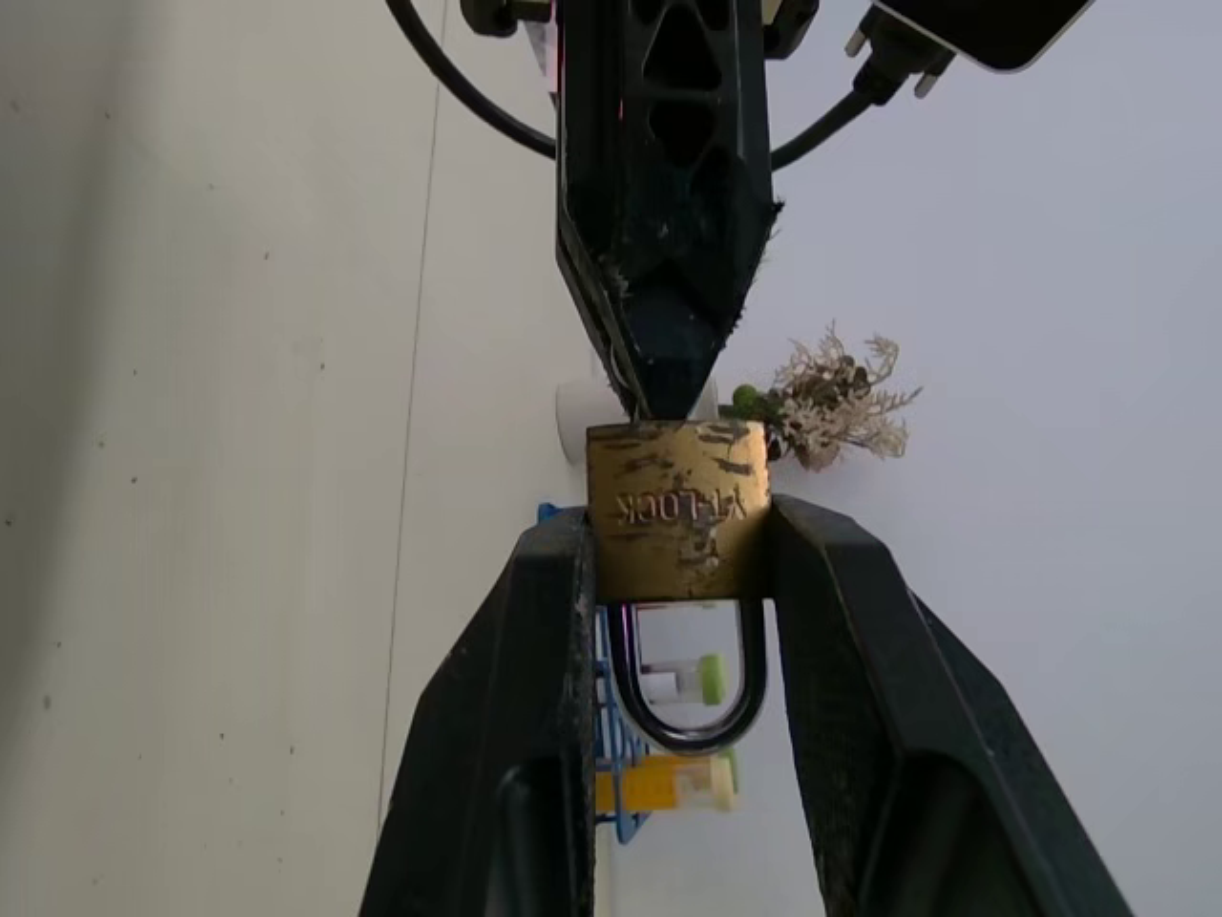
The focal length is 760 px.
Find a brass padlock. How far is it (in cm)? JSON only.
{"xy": [680, 497], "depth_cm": 9.7}
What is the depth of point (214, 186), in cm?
25.4
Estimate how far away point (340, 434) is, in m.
0.308
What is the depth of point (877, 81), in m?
0.158
